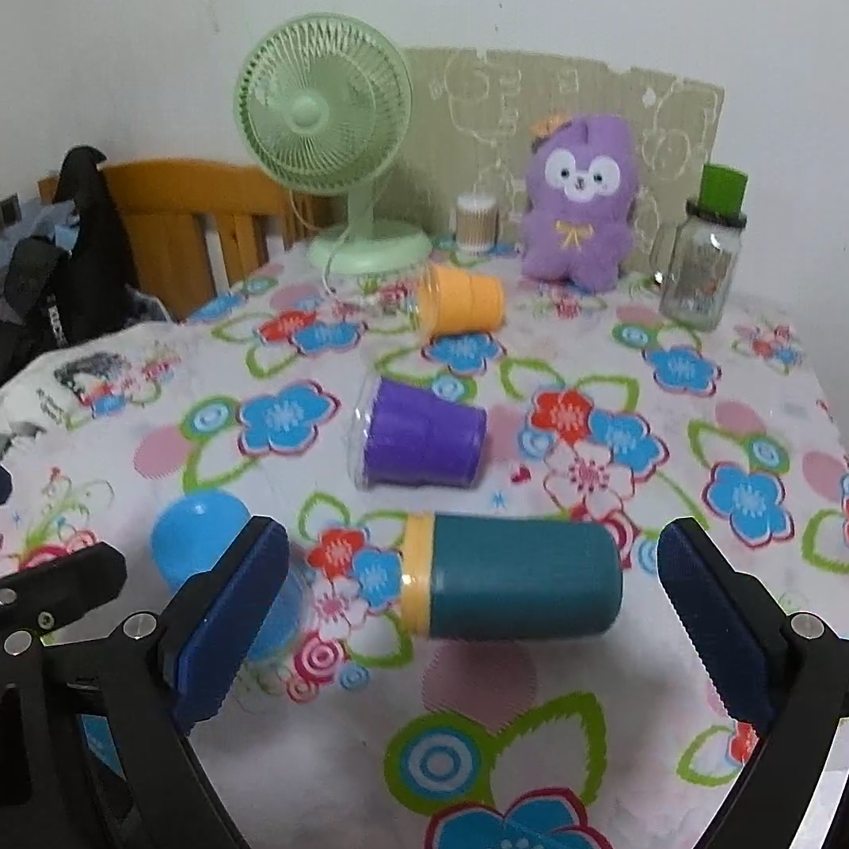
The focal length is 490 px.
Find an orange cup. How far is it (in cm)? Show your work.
Pixel: (456, 302)
Edge pixels: (456, 268), (464, 332)
Apparent size = √((464 - 456)² + (332 - 268)²) = 64 px
Actual size ≈ 6.2 cm
Depth = focal length × actual size / apparent size = 490 × 6.2 / 64 = 47.5 cm
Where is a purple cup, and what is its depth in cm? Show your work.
Pixel: (416, 438)
Edge pixels: (362, 431), (483, 440)
Apparent size = √((483 - 362)² + (440 - 431)²) = 121 px
Actual size ≈ 7.4 cm
Depth = focal length × actual size / apparent size = 490 × 7.4 / 121 = 30.0 cm
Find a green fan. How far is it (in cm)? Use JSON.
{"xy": [324, 87], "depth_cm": 42.2}
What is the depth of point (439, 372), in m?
0.431
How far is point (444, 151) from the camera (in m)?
0.638
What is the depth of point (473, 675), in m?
0.221
